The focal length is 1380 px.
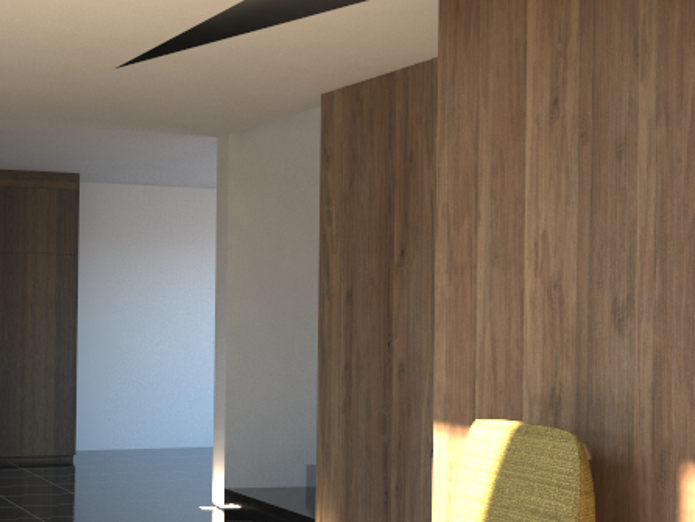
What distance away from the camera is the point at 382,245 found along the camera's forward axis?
7.35 metres

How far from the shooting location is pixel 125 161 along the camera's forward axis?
1176 cm

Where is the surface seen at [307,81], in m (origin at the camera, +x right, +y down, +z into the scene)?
(-0.22, -0.98, 7.63)

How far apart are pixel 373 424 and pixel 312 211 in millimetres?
3006

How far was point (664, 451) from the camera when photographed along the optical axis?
4.05m

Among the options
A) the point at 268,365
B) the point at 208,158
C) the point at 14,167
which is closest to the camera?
the point at 268,365

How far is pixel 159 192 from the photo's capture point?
46.3ft

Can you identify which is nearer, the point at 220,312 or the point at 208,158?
the point at 220,312

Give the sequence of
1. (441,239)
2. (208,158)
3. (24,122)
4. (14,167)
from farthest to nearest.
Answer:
1. (14,167)
2. (208,158)
3. (24,122)
4. (441,239)

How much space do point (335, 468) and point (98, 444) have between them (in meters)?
6.50

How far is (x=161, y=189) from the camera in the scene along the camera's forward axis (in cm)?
1412

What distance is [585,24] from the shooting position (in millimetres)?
4454

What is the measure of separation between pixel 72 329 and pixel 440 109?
8.16 m

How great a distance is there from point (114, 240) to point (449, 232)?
9151 millimetres

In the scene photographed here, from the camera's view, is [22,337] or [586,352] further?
[22,337]

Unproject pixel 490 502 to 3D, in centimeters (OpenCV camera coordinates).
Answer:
(44, 74, 428)

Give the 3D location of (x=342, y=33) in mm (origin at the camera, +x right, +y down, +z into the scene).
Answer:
(-28, -1030, 6307)

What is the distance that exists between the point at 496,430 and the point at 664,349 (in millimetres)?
620

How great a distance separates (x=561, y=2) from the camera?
4.57 metres

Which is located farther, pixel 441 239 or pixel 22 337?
pixel 22 337

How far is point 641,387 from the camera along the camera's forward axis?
415 cm

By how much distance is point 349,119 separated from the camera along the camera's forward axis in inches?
304

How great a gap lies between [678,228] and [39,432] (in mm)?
9516
